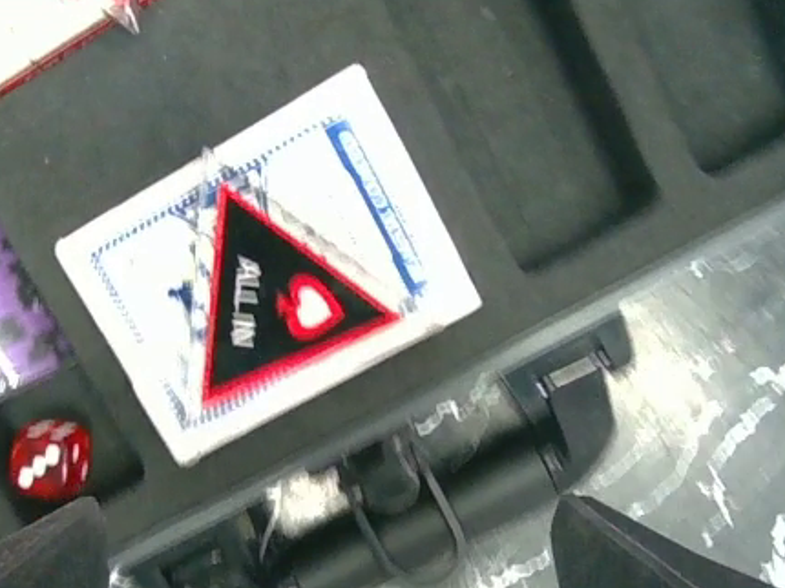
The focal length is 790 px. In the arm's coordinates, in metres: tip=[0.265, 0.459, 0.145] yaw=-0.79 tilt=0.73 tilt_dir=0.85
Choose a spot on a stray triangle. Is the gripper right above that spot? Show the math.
Stray triangle: at (291, 309)
Spot straight below the gripper: (325, 436)
Error right in the picture ≈ -0.007 m
Error up in the picture ≈ 0.035 m
Picture right, in the arm's axes = (cos(yaw), sin(yaw)) = (cos(-0.79), sin(-0.79)) = (0.704, -0.710)
Picture up, in the arm's axes = (-sin(yaw), cos(yaw)) = (0.710, 0.704)
Move = error right * picture right + error up * picture up = -0.007 * (0.704, -0.710) + 0.035 * (0.710, 0.704) = (0.020, 0.030) m
New position = tip + move = (0.265, 0.459) + (0.020, 0.030) = (0.285, 0.489) m
Distance to move = sqrt(0.020^2 + 0.030^2) = 0.036 m
Lined up (within 0.02 m)? 0.036 >= 0.02, so no
